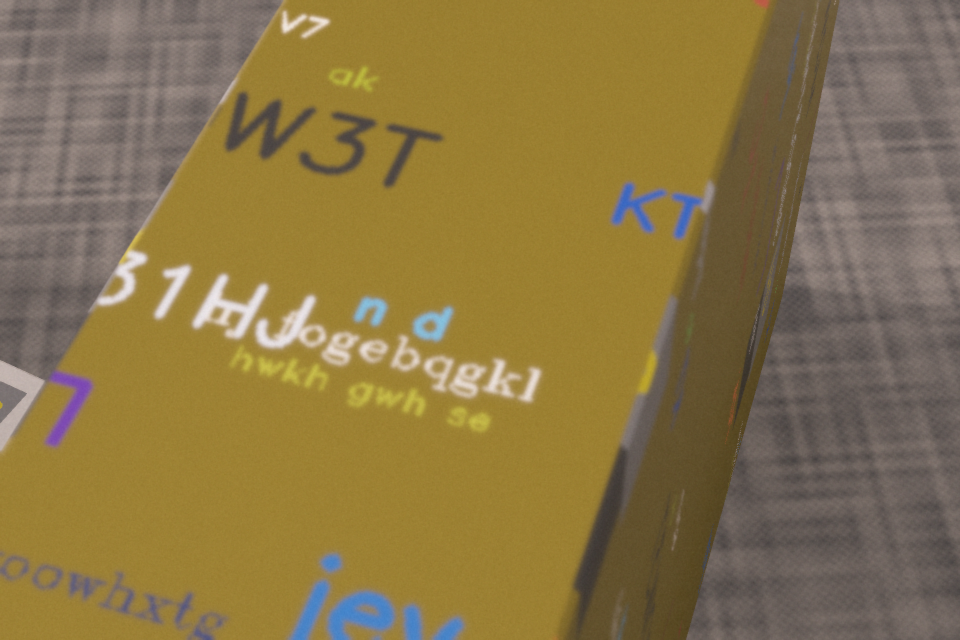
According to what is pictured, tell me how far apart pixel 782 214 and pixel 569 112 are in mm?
156

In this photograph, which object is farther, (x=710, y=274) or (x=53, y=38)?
(x=53, y=38)

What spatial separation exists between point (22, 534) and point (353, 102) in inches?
2.65

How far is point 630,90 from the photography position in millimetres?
207

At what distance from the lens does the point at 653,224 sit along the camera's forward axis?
192 mm

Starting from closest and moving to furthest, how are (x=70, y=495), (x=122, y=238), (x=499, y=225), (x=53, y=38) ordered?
(x=70, y=495) → (x=499, y=225) → (x=122, y=238) → (x=53, y=38)

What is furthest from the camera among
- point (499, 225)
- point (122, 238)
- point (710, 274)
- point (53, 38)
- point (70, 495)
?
point (53, 38)

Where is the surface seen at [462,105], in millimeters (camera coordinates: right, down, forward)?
(-2, -25, 205)

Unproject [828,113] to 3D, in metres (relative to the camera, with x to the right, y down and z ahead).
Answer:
(0.098, -0.058, 0.491)

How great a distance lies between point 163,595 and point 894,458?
28.1cm

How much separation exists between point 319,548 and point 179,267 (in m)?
0.040

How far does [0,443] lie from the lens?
1.246ft

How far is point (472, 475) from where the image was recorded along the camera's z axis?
0.170 m

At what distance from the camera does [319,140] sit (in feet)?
0.660

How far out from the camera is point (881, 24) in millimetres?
516

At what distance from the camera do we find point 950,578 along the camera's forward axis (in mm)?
390

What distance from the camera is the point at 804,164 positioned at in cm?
39.3

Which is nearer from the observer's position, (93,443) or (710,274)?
(93,443)

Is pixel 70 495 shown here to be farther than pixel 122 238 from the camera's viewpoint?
No

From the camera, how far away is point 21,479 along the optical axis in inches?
6.68

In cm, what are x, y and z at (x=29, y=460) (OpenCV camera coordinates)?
(-4.4, 1.4, 17.1)

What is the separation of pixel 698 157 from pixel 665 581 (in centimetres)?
9.3
